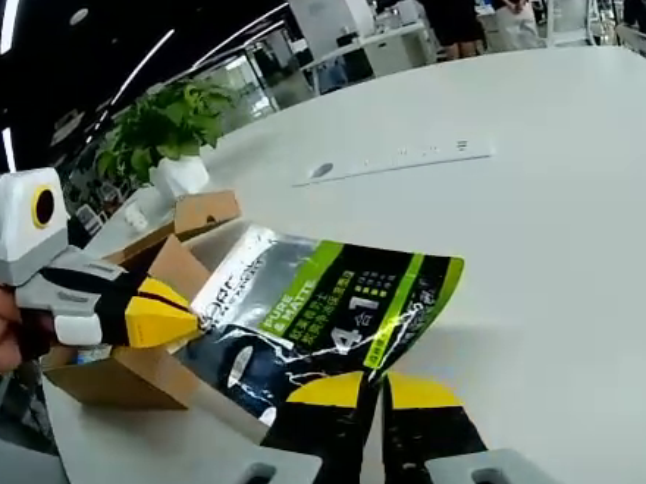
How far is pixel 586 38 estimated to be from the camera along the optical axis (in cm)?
127.1

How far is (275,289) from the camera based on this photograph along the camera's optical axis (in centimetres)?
17.9

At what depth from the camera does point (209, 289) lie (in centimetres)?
19.7

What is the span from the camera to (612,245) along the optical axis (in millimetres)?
151

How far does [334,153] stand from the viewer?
1.672 feet

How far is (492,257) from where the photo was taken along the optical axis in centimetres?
20.8

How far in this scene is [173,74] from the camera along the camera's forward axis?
519.6cm

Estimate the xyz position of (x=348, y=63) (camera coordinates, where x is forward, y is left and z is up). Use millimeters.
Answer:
(3992, -298, 2605)

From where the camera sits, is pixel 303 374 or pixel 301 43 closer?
pixel 303 374

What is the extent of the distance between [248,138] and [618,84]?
1016 millimetres

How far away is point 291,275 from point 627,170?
31.7 centimetres

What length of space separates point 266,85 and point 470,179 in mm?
6103

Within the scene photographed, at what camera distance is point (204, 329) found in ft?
0.590

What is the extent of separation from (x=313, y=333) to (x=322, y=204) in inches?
10.19

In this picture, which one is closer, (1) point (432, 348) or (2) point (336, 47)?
(1) point (432, 348)

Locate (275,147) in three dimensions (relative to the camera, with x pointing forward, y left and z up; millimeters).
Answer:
(720, 120, 226)

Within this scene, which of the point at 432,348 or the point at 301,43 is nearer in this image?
the point at 432,348
